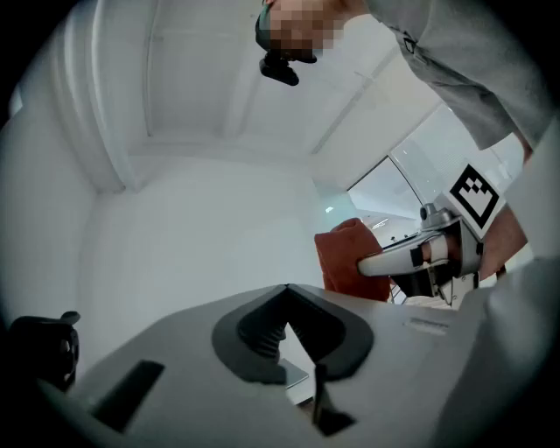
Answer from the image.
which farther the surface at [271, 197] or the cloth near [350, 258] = The surface at [271, 197]
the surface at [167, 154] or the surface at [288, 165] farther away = The surface at [288, 165]
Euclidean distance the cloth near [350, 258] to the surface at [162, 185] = 57.1 inches
